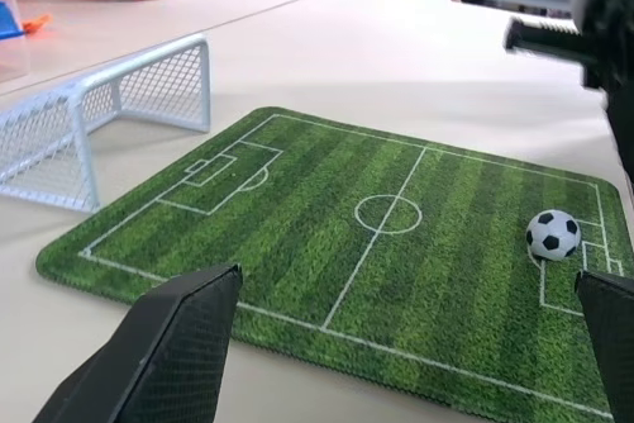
- The ball near (x=553, y=234) width?
- Roughly 1 in.
